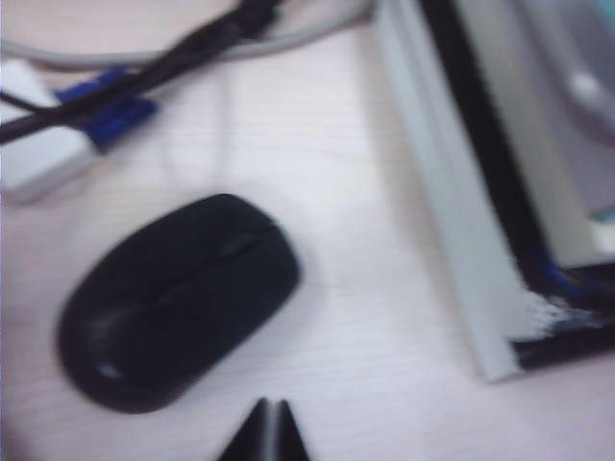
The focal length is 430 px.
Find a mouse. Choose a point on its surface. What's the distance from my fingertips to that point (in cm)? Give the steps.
Where the fingertips would meet: at (273, 406), depth ≈ 9.5 cm
Mouse: at (179, 298), depth ≈ 15.9 cm
Ahead = object depth − fingertip depth = 15.9 − 9.5 = 6.4 cm
Right of the fingertips ≈ -4.0 cm
Down from the fingertips ≈ -1.4 cm
Straight-line distance = √(ahead² + right² + down²) = √(6.4² + (-4.0)² + (-1.4)²) = 7.7 cm
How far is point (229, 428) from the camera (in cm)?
17.5
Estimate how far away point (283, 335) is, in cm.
19.2
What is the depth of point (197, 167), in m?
0.21
